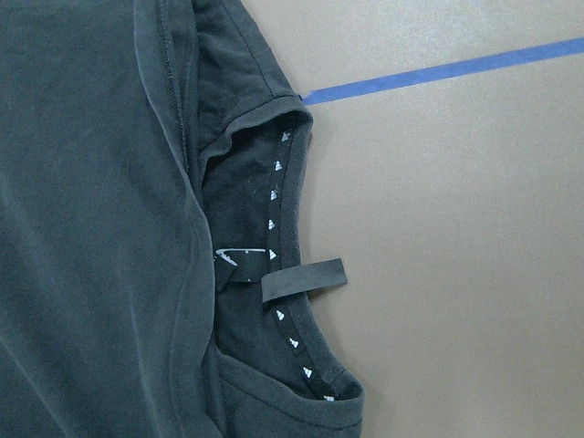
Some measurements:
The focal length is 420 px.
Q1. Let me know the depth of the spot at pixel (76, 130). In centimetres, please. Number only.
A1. 32.0

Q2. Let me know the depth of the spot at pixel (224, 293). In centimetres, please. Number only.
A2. 27.9

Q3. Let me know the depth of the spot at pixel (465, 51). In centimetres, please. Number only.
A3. 27.9

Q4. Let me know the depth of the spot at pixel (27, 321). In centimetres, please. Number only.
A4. 29.6

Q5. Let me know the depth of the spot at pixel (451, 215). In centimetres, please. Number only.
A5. 26.2

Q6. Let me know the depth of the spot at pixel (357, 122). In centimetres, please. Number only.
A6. 28.5

